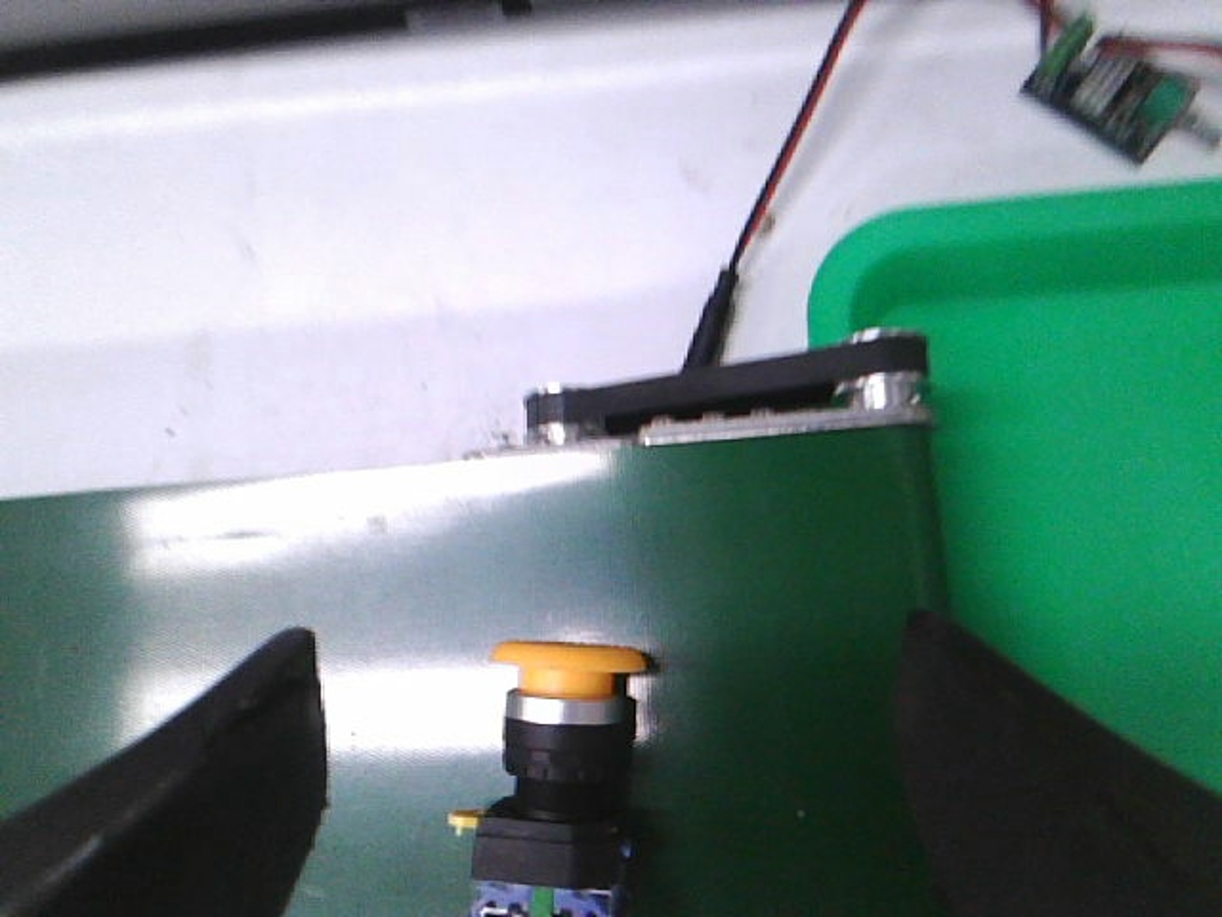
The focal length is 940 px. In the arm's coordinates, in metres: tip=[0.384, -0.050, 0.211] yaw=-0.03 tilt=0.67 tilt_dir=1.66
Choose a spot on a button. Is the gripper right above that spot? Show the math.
Button: at (568, 755)
Going straight down, the gripper lands at: (676, 716)
Offset right in the image ≈ -0.025 m
Offset up in the image ≈ -0.009 m
Image right, in the arm's axes = (cos(yaw), sin(yaw)) = (cos(-0.03), sin(-0.03)) = (1.000, -0.030)
Image up, in the arm's axes = (-sin(yaw), cos(yaw)) = (0.030, 1.000)
Move = offset right × image right + offset up × image up = -0.025 × (1.000, -0.030) + (-0.009) × (0.030, 1.000) = (-0.025, -0.008) m
Goal = tip + move = (0.384, -0.050) + (-0.025, -0.008) = (0.359, -0.058) m
Distance to move = √((-0.025)² + (-0.008)²) = 0.026 m
Lined up (within 0.02 m)? 0.026 ≥ 0.02, so no
